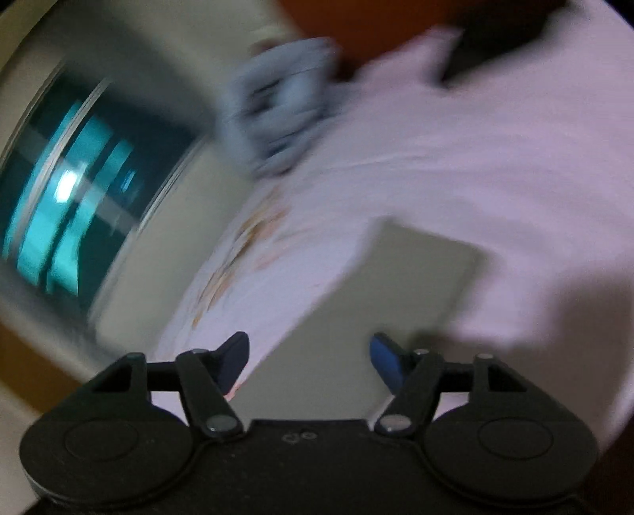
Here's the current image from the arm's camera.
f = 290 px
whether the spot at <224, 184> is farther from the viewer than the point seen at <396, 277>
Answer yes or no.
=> yes
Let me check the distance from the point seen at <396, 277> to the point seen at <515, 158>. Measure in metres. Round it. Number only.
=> 0.15
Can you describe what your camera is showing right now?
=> I'm looking at a tilted, slightly blurry view of a pale pinkish surface that looks like a bed, with a flat grey-green piece lying on it and a bunched-up grey-blue cloth further back. There's a window with teal light on the left, and my black gripper is along the bottom edge.
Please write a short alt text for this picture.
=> A black robot gripper over a pale, bed-like surface with a flat grey-green piece and a bundled cloth, beside a window.
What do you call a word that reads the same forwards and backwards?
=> It's called a palindrome, and 'level' is one example.
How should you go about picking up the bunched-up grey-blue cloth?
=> I should pinch a raised fold gently and lift slowly so that it doesn't snag or drag.
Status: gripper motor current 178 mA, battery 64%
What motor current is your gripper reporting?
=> 178 mA
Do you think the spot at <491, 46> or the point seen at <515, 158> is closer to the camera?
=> point seen at <515, 158>
